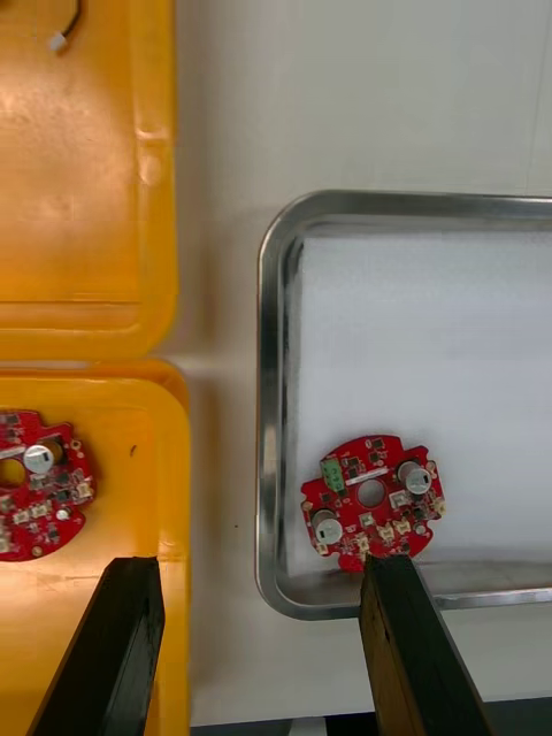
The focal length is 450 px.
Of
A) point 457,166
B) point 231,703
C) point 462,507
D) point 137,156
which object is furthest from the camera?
point 231,703

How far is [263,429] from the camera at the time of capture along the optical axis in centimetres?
25.1

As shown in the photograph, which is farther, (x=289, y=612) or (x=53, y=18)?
(x=289, y=612)

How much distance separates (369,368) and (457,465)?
93 millimetres

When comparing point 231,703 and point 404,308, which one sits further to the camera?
point 231,703

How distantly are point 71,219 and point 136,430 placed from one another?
0.127 meters

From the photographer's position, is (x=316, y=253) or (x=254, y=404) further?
(x=254, y=404)

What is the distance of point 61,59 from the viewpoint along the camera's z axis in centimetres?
22.7

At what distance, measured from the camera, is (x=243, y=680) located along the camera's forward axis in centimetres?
32.5

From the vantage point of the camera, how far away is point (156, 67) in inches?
6.90

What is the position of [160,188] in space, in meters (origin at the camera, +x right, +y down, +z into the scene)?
(-0.043, -0.069, 0.185)

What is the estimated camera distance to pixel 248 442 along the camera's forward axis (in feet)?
0.939

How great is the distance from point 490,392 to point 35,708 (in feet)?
1.239

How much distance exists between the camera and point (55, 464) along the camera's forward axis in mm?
261

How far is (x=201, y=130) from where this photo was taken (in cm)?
24.4

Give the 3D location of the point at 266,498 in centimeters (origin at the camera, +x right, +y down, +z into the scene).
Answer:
(0.1, 8.2, 26.1)

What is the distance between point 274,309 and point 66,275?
0.389ft

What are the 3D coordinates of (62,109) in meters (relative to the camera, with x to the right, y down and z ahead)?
(-0.105, -0.128, 0.232)

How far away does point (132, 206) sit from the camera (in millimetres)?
247

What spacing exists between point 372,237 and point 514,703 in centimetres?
38.6

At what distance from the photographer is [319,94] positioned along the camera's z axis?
0.806ft

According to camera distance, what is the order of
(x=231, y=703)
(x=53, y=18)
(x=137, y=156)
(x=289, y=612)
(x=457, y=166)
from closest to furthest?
1. (x=137, y=156)
2. (x=53, y=18)
3. (x=457, y=166)
4. (x=289, y=612)
5. (x=231, y=703)

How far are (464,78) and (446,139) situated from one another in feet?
0.109
